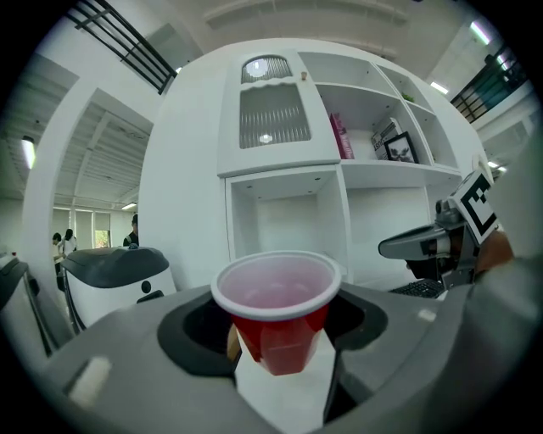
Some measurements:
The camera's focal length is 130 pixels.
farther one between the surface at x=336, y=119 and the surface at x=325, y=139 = the surface at x=336, y=119
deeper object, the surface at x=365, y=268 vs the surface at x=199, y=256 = the surface at x=199, y=256
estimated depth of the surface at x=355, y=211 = 51 cm
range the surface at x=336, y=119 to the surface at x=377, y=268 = 66 cm
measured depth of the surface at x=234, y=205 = 31 cm
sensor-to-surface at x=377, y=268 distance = 48 cm
